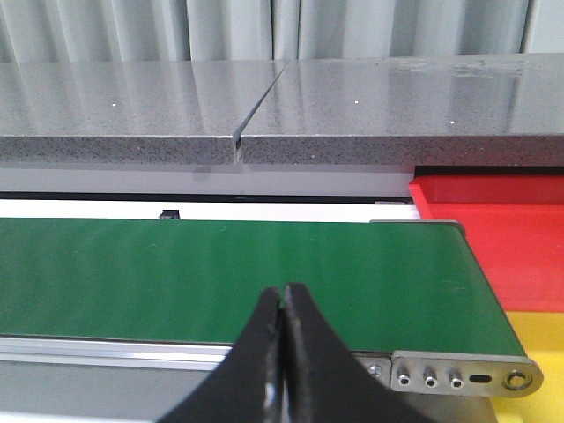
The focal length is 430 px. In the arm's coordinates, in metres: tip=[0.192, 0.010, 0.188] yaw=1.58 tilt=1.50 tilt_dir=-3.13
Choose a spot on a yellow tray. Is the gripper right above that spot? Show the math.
Yellow tray: at (539, 330)
Going straight down, the gripper lands: below the picture
Offset right in the picture ≈ 0.185 m
Offset up in the picture ≈ 0.169 m
Picture right, in the arm's axes = (cos(yaw), sin(yaw)) = (cos(1.58), sin(1.58)) = (-0.009, 1.000)
Picture up, in the arm's axes = (-sin(yaw), cos(yaw)) = (-1.000, -0.009)
Move = offset right * picture right + offset up * picture up = 0.185 * (-0.009, 1.000) + 0.169 * (-1.000, -0.009) = (-0.171, 0.183) m
Target = tip + move = (0.192, 0.010) + (-0.171, 0.183) = (0.021, 0.193) m
Distance to move = sqrt((-0.171)^2 + 0.183^2) = 0.250 m
Lined up (within 0.02 m)? 0.250 >= 0.02, so no
